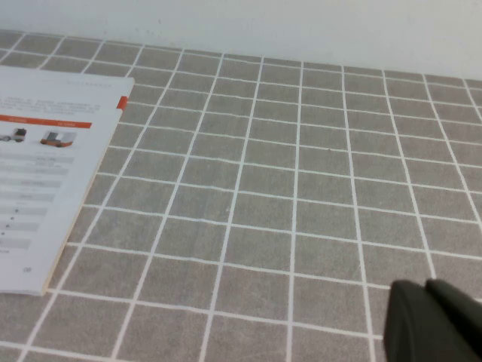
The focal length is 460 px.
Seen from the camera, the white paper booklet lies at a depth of 16 inches.
